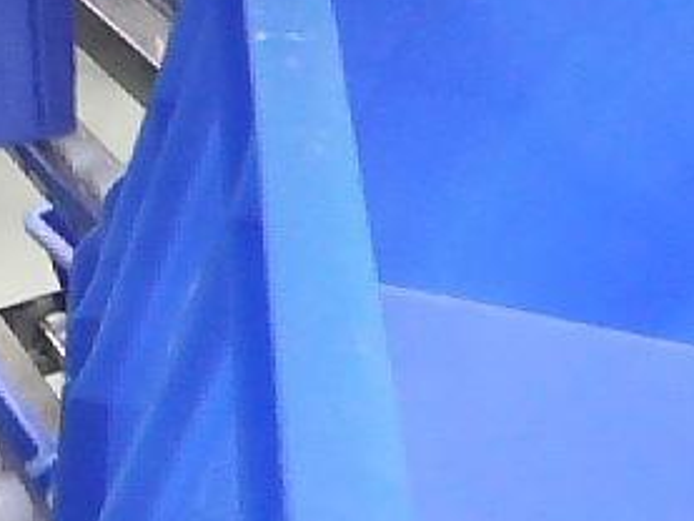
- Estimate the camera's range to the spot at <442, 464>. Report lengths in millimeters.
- The depth is 384 millimeters.
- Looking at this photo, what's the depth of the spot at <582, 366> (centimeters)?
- That's 41.0 centimeters.
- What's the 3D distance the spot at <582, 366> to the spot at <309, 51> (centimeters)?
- About 25.8 centimeters.
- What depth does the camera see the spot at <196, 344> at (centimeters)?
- The spot at <196, 344> sits about 22.0 centimeters away.
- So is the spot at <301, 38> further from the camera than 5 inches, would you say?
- Yes
